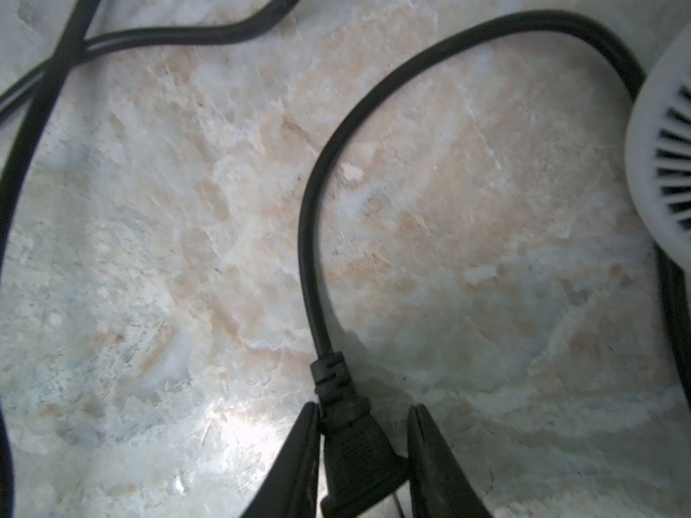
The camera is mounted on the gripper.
* **viewer distance to the black plug:** 8.2cm
* **the worktop located at (163,225) distance from viewpoint:** 10.9cm
